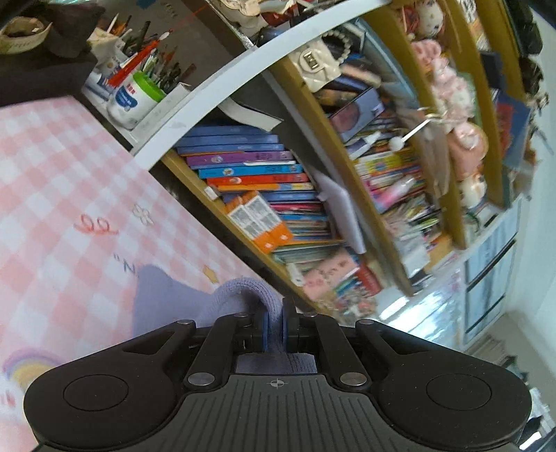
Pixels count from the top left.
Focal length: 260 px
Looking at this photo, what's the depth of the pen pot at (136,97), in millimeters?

391 mm

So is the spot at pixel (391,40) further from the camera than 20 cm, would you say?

yes

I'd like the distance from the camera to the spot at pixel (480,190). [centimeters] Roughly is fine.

68 cm

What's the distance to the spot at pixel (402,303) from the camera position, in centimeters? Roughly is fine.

93 cm

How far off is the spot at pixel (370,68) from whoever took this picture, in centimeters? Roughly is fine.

47 cm

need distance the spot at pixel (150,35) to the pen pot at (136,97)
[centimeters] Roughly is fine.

25 cm

